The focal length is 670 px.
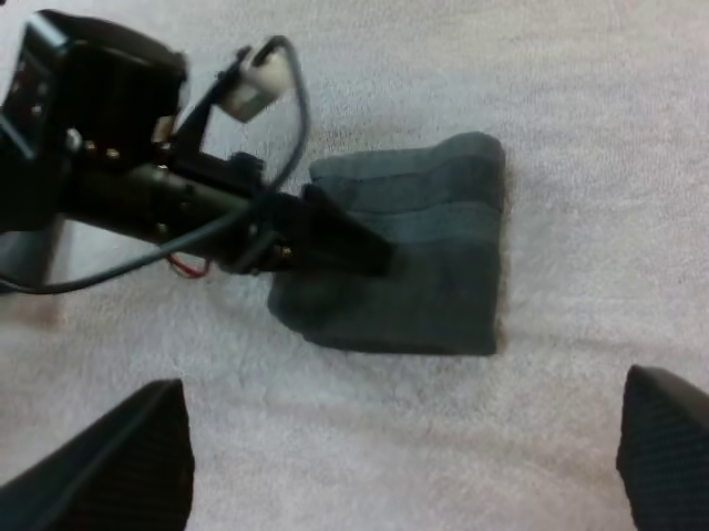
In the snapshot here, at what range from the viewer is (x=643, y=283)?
399 millimetres

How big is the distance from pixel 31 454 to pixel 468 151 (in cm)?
40.3

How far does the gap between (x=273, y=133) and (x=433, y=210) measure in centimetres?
16.1

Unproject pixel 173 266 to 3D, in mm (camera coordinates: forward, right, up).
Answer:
(535, -150, 8)

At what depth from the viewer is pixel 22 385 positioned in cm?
55.2

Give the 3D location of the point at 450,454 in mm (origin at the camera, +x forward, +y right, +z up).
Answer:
(406, 53, -107)

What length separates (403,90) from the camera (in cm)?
51.0

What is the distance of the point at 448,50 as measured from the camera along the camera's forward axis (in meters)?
0.507

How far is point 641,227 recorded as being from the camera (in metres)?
0.410

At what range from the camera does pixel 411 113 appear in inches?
19.70

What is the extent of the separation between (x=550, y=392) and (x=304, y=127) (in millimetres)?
273

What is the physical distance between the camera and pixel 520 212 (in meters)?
0.443

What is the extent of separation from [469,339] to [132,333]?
0.268m

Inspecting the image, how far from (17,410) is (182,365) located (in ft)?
0.513

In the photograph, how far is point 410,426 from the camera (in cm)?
42.1

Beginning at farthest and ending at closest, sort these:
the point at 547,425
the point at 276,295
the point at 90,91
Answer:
the point at 276,295
the point at 547,425
the point at 90,91

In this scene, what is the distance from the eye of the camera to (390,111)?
1.669 ft

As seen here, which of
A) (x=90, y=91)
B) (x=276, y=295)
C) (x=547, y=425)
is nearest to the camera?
(x=90, y=91)

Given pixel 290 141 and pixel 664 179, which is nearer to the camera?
pixel 664 179

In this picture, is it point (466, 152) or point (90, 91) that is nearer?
point (90, 91)

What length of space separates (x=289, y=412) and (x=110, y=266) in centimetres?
21.6

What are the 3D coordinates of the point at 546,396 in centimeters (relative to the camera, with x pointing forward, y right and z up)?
(39.7, 10.8, -7.1)
